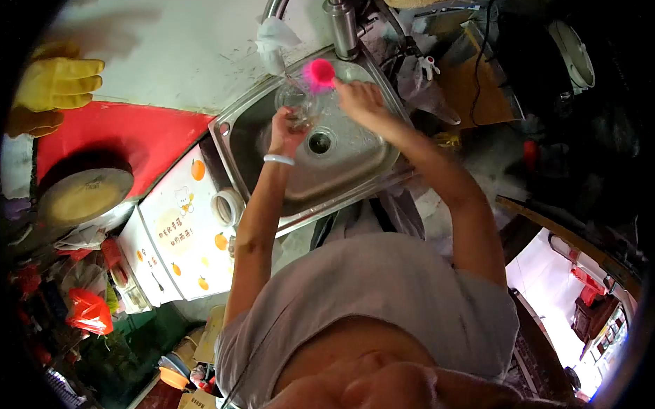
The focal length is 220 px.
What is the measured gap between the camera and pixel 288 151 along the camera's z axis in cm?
41.0

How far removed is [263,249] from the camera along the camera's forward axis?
368mm

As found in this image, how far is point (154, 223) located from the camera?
2.239 ft

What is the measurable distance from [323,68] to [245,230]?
34.2 cm

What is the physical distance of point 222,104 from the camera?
1.540 ft

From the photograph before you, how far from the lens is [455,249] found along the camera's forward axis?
0.790 feet

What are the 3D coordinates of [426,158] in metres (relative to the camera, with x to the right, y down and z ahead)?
(0.150, -0.070, 0.296)

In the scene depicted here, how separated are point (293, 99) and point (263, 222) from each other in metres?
0.293

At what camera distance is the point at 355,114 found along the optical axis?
0.334 m

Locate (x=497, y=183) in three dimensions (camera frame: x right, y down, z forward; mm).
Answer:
(1158, -140, 1112)

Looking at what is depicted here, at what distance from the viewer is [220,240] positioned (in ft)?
2.047

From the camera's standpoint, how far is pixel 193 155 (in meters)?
0.587

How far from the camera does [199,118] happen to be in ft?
1.557

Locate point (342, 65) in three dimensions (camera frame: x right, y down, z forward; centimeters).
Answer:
(4.4, -38.4, 50.3)
